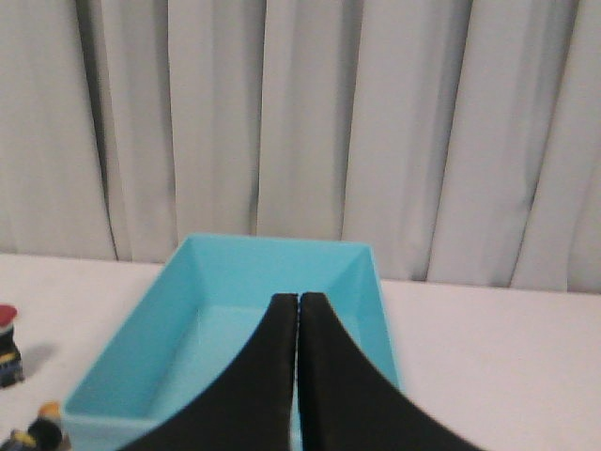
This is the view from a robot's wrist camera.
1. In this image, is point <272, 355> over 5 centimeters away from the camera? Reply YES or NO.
YES.
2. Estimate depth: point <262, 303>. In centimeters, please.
61.5 centimeters.
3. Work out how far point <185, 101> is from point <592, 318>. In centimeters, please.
63.0 centimeters.
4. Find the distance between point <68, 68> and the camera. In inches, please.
24.5 inches.
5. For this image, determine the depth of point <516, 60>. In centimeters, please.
56.1 centimeters.
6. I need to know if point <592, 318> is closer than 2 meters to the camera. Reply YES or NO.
YES.
